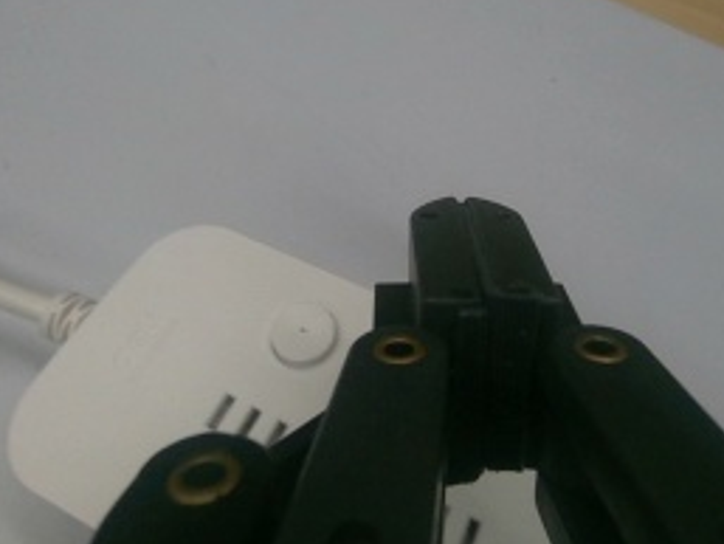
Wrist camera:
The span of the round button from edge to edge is 0.014 m.
